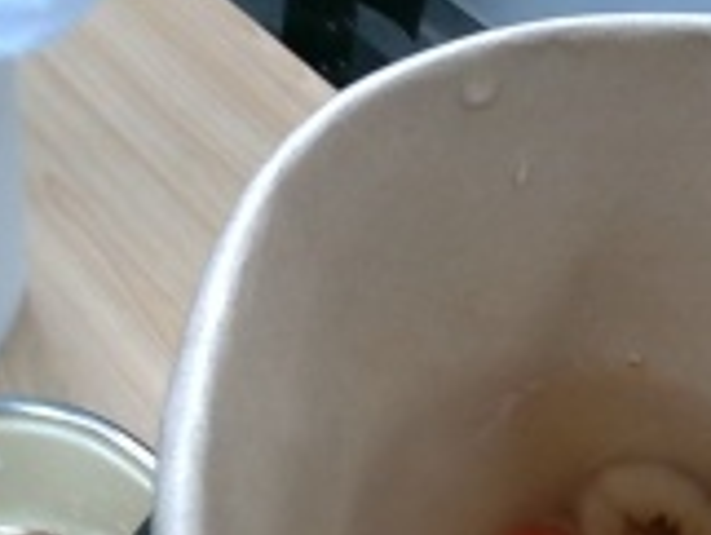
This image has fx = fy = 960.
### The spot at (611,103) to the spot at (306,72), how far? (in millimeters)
522 millimeters

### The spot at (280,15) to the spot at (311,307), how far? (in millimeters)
1674 millimeters

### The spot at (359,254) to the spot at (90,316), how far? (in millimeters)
350 millimeters

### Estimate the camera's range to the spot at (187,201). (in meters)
0.500 meters

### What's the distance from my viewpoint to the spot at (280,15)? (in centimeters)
170.9 centimeters

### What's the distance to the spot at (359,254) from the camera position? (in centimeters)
9.6 centimeters

